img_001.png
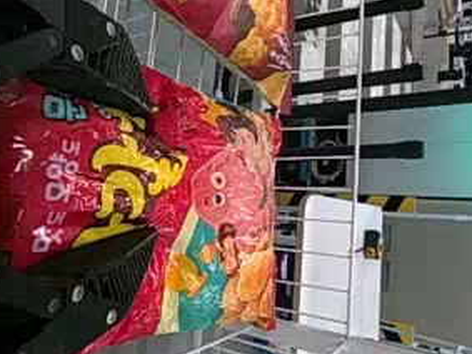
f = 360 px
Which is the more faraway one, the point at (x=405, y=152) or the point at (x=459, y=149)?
the point at (x=459, y=149)

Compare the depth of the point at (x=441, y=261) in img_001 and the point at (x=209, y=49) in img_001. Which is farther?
the point at (x=441, y=261) in img_001

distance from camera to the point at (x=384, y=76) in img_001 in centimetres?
about 148cm

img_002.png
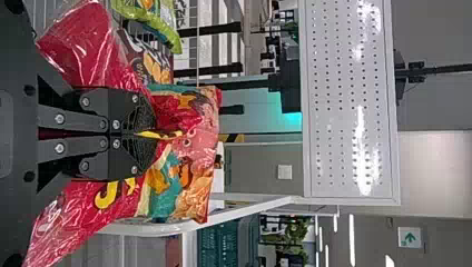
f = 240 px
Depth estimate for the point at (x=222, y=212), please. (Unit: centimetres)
about 39cm

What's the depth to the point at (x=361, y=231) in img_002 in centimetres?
about 259cm

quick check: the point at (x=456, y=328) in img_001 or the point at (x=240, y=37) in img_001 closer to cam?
the point at (x=240, y=37) in img_001

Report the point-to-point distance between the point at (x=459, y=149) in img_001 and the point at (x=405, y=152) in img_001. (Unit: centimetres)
about 52cm

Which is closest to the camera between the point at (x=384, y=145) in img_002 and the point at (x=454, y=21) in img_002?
the point at (x=384, y=145) in img_002

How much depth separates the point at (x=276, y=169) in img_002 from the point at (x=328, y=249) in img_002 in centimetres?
about 71cm

